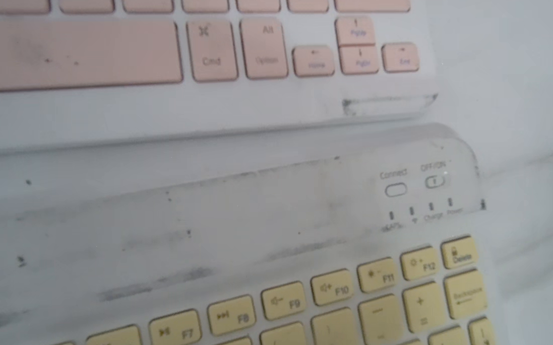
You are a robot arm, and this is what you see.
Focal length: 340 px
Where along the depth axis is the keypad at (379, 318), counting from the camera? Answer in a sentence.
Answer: The keypad at (379, 318) sits 10.9cm from the camera.
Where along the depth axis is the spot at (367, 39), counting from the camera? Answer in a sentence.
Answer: The spot at (367, 39) sits 12.4cm from the camera.
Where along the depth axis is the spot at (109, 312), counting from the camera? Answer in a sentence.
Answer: The spot at (109, 312) sits 9.9cm from the camera.
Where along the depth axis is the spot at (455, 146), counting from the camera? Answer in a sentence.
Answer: The spot at (455, 146) sits 12.5cm from the camera.
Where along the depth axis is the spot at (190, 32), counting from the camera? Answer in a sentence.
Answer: The spot at (190, 32) sits 11.5cm from the camera.
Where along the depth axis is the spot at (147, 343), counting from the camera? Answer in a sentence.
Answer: The spot at (147, 343) sits 9.9cm from the camera.
